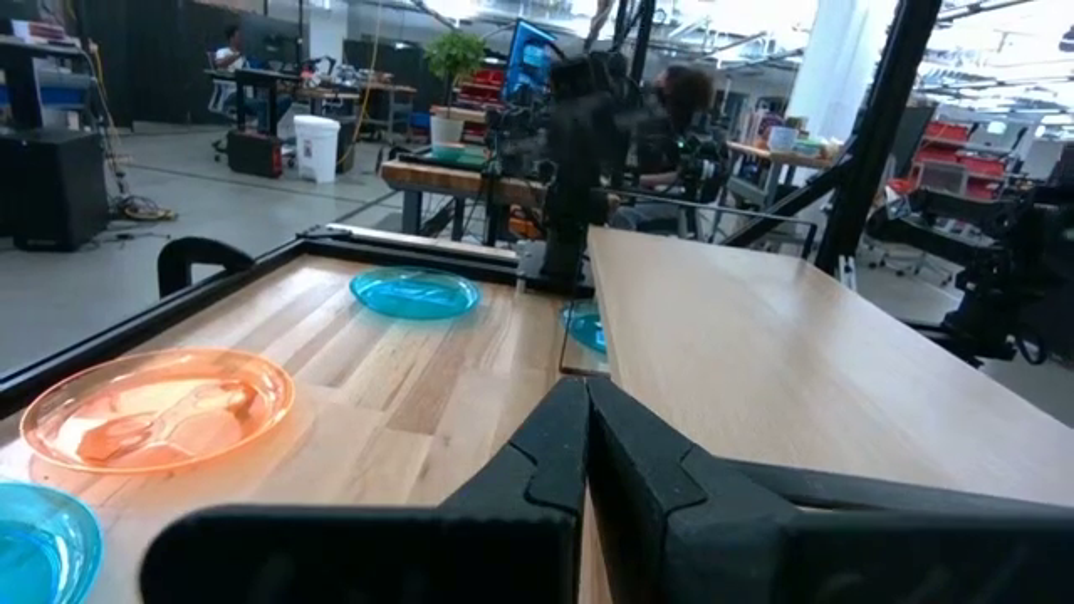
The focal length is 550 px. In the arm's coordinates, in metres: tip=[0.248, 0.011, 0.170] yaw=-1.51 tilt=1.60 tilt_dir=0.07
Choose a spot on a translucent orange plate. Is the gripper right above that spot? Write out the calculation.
Translucent orange plate: pixel (155, 411)
Where the gripper would land: below the image
Offset right in the image ≈ -0.272 m
Offset up in the image ≈ 0.250 m
Image right, in the arm's axes = (cos(yaw), sin(yaw)) = (cos(-1.51), sin(-1.51)) = (0.061, -0.998)
Image up, in the arm's axes = (-sin(yaw), cos(yaw)) = (0.998, 0.061)
Move = offset right × image right + offset up × image up = -0.272 × (0.061, -0.998) + 0.250 × (0.998, 0.061) = (0.233, 0.287) m
Target = tip + move = (0.248, 0.011) + (0.233, 0.287) = (0.481, 0.298) m
Distance to move = √(0.233² + 0.287²) = 0.370 m
Lined up (within 0.02 m)? 0.370 ≥ 0.02, so no
